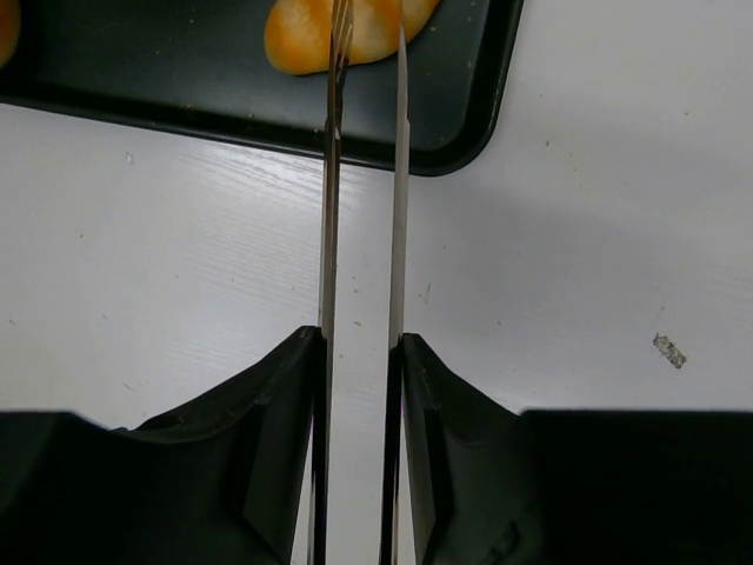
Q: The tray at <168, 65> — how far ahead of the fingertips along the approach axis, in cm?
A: 20.3
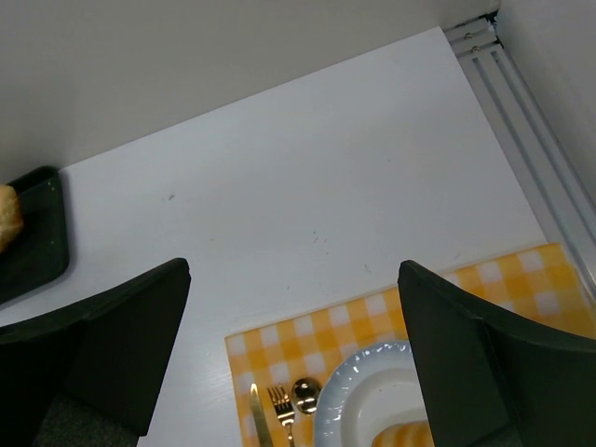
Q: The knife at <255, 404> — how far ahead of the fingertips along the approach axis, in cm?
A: 4.4
